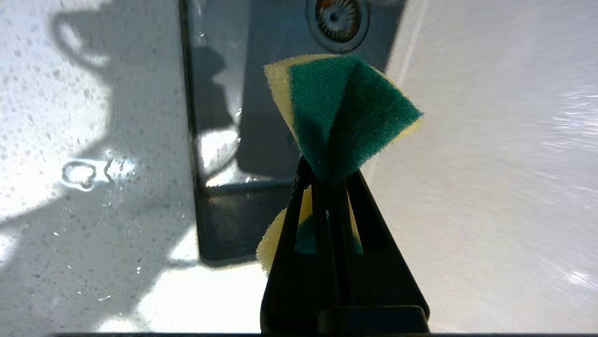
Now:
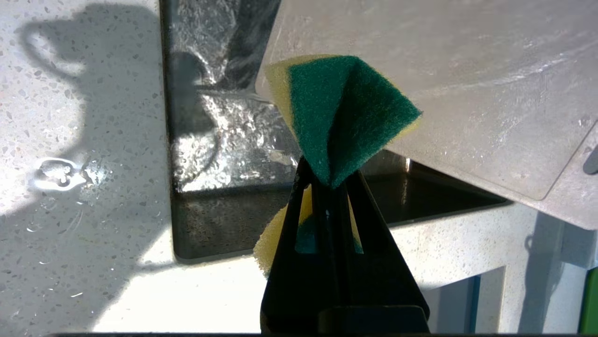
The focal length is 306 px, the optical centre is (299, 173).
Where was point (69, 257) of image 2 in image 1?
[95, 261]
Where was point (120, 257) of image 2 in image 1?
[146, 261]
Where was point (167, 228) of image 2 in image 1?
[192, 230]
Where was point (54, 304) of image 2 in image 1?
[83, 308]
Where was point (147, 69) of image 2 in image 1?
[167, 64]
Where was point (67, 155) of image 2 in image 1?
[89, 157]
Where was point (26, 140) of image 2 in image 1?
[48, 143]
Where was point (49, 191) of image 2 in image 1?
[73, 194]
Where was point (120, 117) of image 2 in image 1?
[140, 116]
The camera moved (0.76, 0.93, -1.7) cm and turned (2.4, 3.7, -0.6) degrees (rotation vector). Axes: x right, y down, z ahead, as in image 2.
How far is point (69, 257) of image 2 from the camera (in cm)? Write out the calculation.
Match in image 1: (95, 261)
Lens distortion: small
Without the rotation = (95, 261) rotated by (-2.4, -3.7, 0.6) degrees = (61, 277)
Disparity in y = 277 - 257 = 20 px
Pixels from centre = 277 - 173 = 104 px
Depth = (focal length · move down - pixels from centre · move ahead) / disparity = (306 · 0.93 - 104 · (-1.7)) / 20 = (284.58 - (-176.8)) / 20 = 461.38 / 20 = 23.1 cm
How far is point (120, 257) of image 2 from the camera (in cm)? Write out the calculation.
Match in image 1: (146, 261)
Lens distortion: small
Without the rotation = (146, 261) rotated by (-2.4, -3.7, 0.6) degrees = (117, 277)
Disparity in y = 277 - 257 = 20 px
Pixels from centre = 277 - 173 = 104 px
Depth = (focal length · move down - pixels from centre · move ahead) / disparity = (306 · 0.93 - 104 · (-1.7)) / 20 = (284.58 - (-176.8)) / 20 = 461.38 / 20 = 23.1 cm
